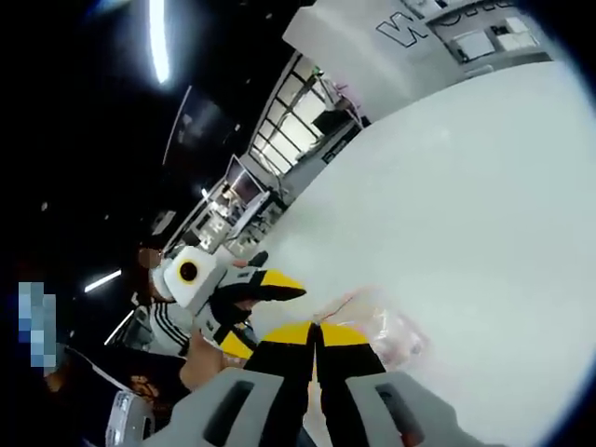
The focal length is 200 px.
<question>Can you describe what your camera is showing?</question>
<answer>A clear plastic item lies on a white surface near yellow-tipped gripper fingers, with a person holding a similar gripper at the left and an indoor workspace behind.</answer>
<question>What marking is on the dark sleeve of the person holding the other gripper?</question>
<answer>White stripes</answer>
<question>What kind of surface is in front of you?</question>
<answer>A smooth white tabletop</answer>
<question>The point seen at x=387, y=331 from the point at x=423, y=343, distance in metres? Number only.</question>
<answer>0.041</answer>
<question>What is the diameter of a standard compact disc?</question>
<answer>12 centimetres</answer>
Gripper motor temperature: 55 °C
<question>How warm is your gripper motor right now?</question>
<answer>My gripper motor is at 55 °C.</answer>
